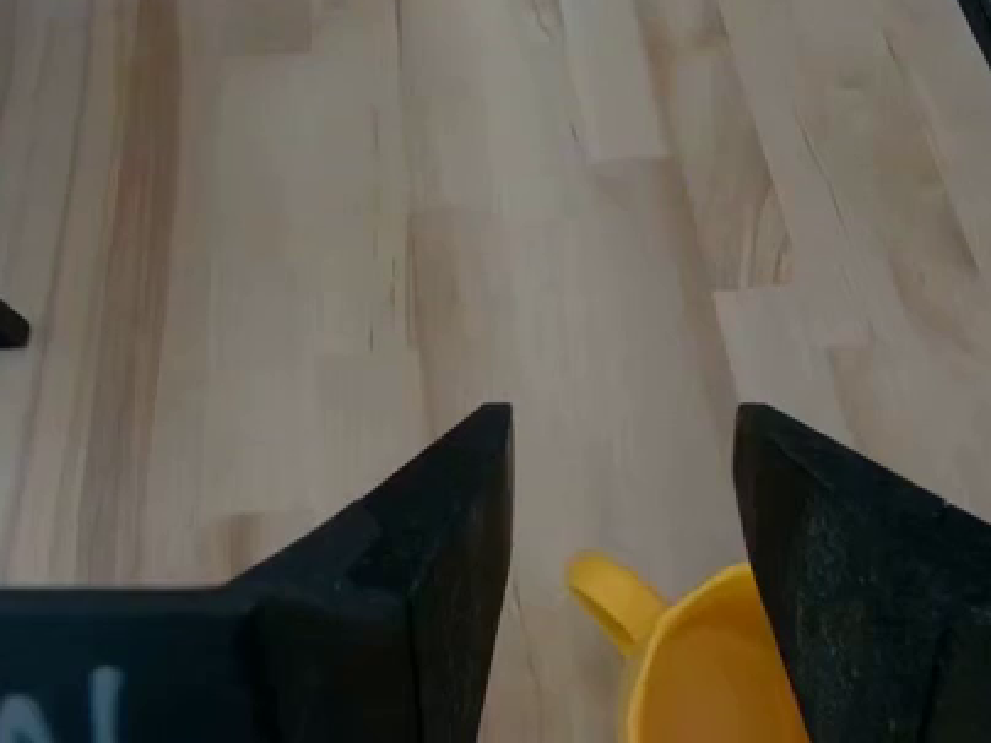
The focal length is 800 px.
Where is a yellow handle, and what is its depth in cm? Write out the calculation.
Position in the image: (616, 597)
Edge pixels: (575, 557), (649, 632)
Span in pixels = √((649 - 575)² + (632 - 557)²) = 105 px
Real span ≈ 3.3 cm
Distance = focal length · real span / span in pixels = 800 · 3.3 / 105 = 25.1 cm
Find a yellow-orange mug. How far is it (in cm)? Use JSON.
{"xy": [710, 695], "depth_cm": 29.5}
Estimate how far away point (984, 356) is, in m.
0.376
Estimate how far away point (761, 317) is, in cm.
37.7
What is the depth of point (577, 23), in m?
0.448
